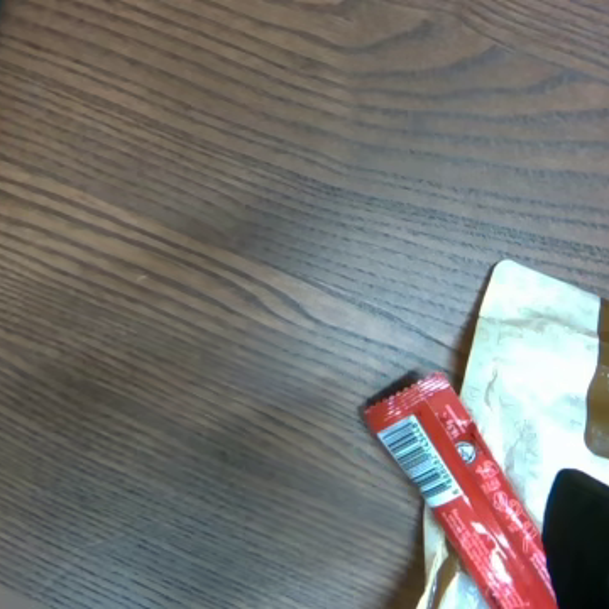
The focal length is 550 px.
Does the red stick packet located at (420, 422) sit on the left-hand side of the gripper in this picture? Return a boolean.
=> False
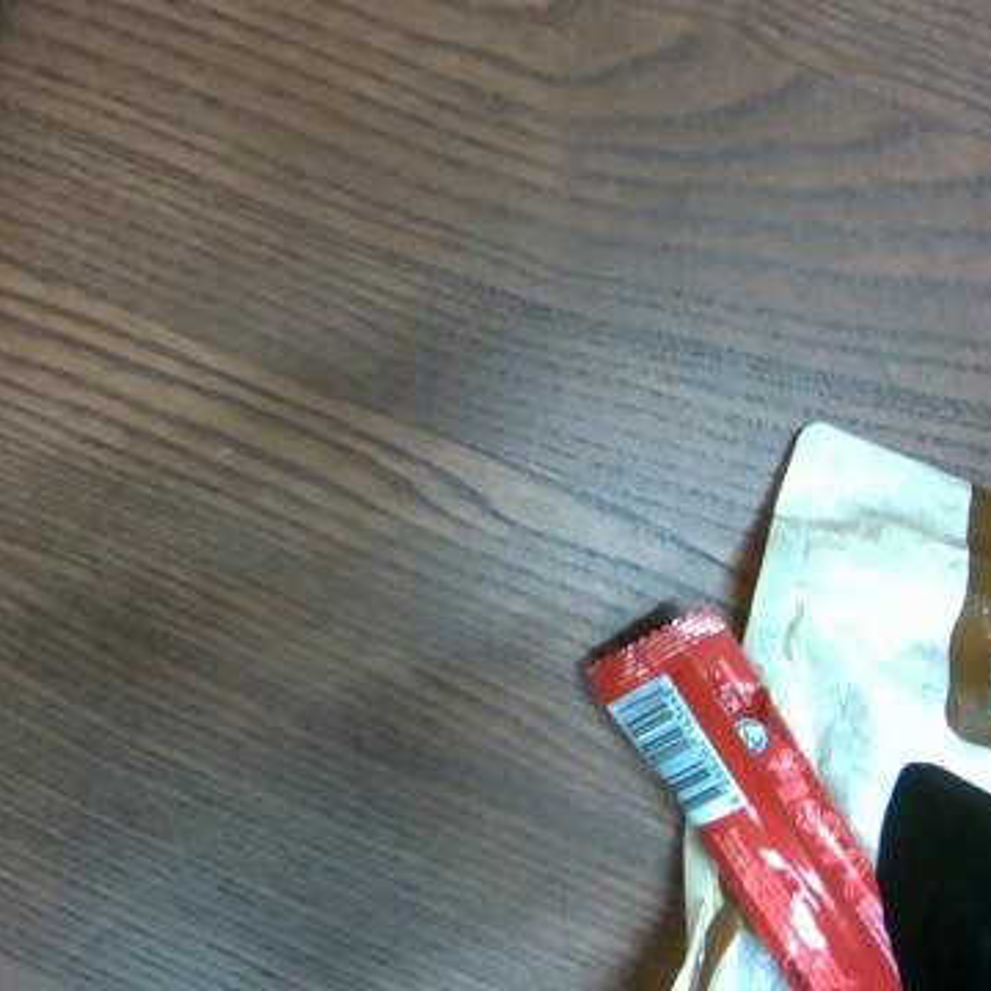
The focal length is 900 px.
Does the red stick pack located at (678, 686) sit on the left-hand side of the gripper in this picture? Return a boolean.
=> False
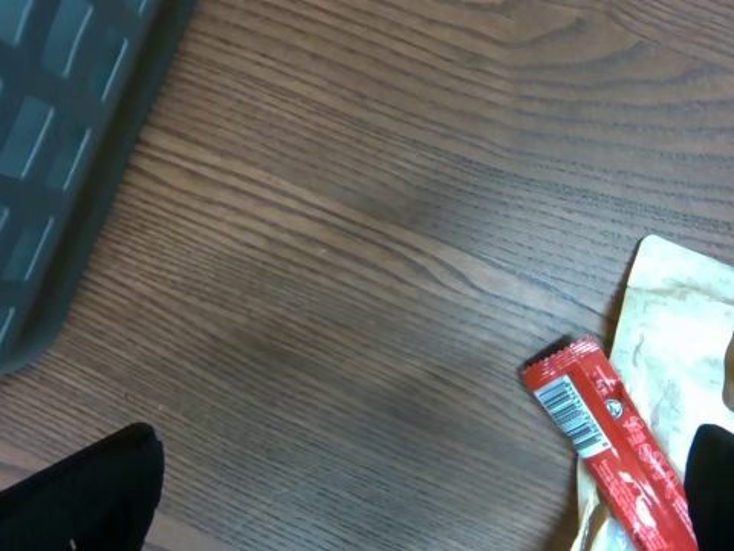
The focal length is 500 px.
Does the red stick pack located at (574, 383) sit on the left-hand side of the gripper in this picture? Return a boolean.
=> False
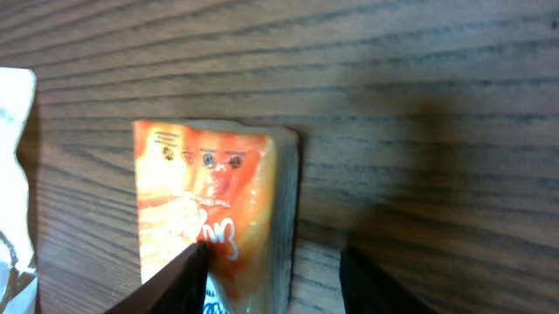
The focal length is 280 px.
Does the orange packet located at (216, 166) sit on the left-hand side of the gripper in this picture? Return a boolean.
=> True
